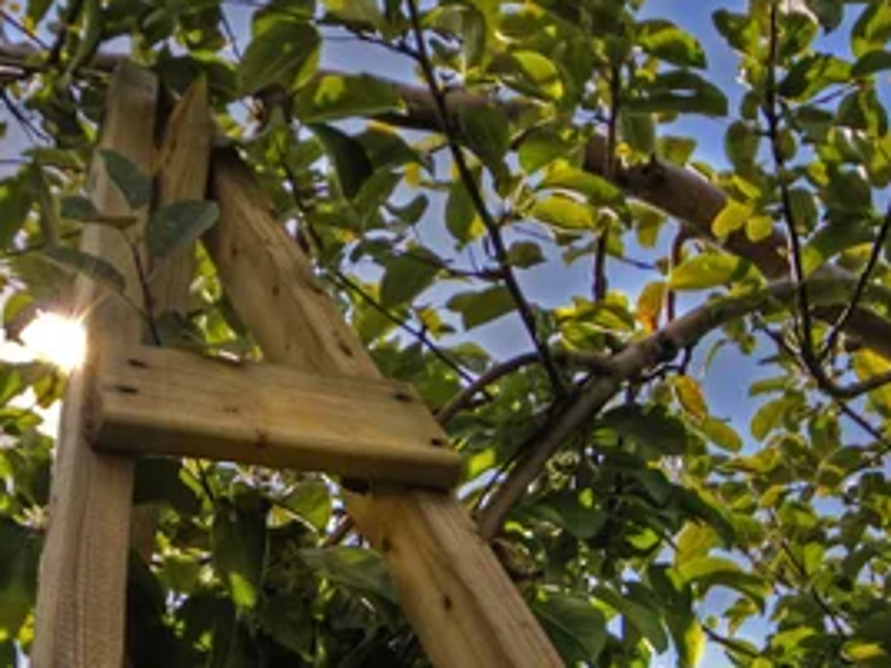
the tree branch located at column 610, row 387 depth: 133.2cm
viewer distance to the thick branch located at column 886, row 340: 190.5cm
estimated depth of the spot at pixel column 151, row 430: 97.1cm
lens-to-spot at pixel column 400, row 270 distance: 135.0cm
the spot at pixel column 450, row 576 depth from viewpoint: 97.9cm
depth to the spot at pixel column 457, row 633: 96.6cm
